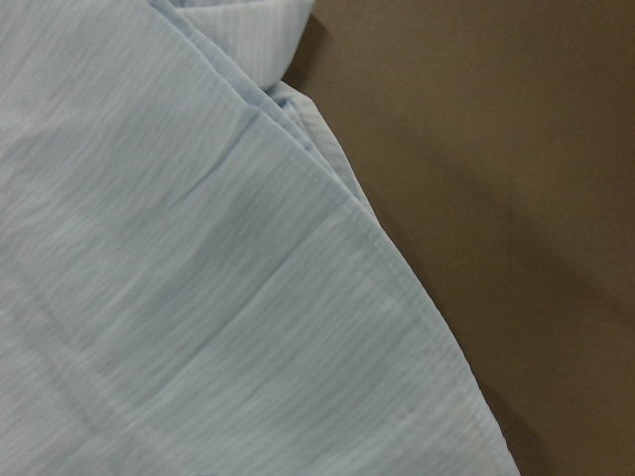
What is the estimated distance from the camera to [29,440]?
237 mm

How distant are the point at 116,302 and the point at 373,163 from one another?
0.469 ft

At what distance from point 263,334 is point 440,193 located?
0.327 ft

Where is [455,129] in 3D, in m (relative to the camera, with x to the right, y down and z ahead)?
(0.058, -0.045, 0.194)

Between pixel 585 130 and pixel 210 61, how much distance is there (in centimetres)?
16.3

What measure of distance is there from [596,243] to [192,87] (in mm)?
186

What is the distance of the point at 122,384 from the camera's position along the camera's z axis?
225 millimetres

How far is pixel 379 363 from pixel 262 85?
0.429ft

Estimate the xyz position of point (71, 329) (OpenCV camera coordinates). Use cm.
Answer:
(-12.6, 4.8, 23.4)

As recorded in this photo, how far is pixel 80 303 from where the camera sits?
0.766 ft

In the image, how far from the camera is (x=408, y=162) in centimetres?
19.8

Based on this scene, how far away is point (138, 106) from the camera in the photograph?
8.88 inches

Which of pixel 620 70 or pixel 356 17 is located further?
pixel 356 17

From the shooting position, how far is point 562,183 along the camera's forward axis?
0.601 feet

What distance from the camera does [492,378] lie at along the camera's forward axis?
0.19m

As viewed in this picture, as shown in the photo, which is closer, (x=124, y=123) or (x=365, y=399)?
(x=365, y=399)

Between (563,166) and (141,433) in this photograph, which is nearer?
(563,166)

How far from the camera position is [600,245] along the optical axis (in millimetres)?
179

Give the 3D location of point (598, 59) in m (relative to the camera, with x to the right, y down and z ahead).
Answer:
(0.111, -0.070, 0.181)

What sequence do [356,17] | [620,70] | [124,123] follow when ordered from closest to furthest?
[620,70] < [356,17] < [124,123]

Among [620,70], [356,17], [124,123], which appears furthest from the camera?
[124,123]

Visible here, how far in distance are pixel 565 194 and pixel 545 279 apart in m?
0.04

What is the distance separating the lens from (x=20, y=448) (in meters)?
0.24
